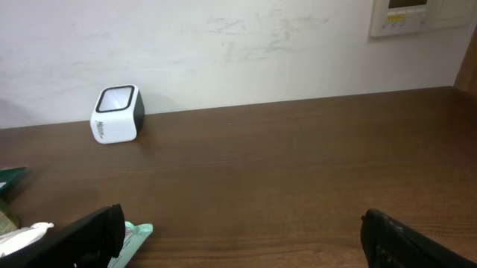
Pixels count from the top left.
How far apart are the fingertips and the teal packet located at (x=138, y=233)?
I'd put it at 9.3 inches.

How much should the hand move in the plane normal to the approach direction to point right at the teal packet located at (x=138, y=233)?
It's 4.6 inches to the left and 6.1 inches down in the gripper's frame.

